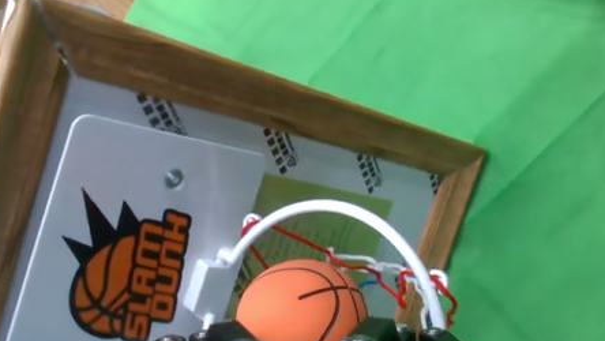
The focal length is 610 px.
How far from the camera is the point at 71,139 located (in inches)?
11.24

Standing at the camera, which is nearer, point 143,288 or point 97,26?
point 97,26

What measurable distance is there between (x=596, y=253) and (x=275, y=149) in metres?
0.26

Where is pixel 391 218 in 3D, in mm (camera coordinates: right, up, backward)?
(66, -36, -453)

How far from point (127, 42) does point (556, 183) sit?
1.112 ft

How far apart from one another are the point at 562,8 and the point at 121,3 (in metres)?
1.53

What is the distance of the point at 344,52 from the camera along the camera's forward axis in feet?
1.75

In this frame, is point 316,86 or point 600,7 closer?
point 600,7

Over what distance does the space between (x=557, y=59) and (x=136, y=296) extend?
0.35 m

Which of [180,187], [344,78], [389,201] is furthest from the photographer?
[344,78]

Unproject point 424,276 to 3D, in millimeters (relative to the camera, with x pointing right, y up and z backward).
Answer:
(52, -45, -263)

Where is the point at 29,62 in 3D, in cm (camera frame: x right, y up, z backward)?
(-11.8, 4.7, -26.9)

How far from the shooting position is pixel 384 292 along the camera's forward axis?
0.46 metres

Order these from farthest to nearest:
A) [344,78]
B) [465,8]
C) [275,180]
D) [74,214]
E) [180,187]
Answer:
[344,78], [465,8], [275,180], [180,187], [74,214]

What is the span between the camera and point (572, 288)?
0.47 m

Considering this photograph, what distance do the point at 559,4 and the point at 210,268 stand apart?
0.33 metres

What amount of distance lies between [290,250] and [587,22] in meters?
0.29

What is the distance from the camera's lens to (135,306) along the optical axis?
33.3 cm

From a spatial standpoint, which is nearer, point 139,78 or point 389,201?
point 139,78

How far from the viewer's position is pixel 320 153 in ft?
1.29

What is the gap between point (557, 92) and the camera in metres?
0.47

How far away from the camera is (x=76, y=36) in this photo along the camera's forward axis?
0.28 m

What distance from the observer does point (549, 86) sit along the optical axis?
0.47 metres
